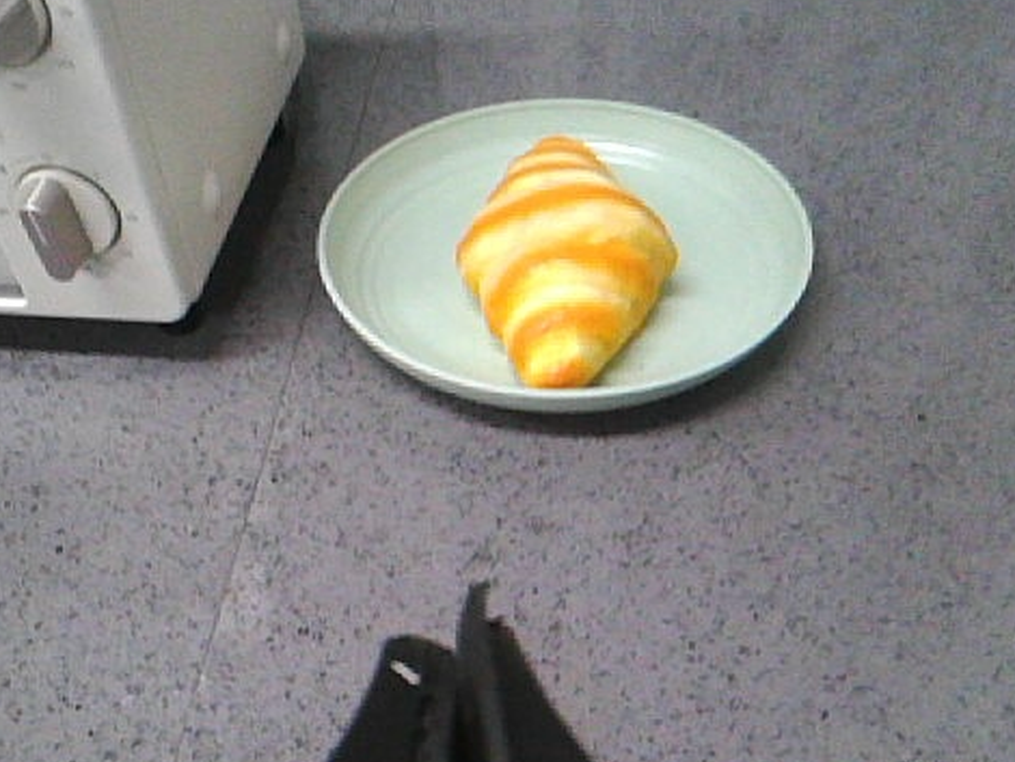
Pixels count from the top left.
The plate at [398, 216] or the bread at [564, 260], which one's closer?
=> the bread
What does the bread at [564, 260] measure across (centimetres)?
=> 7.9 cm
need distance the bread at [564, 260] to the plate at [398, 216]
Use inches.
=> 4.1 in
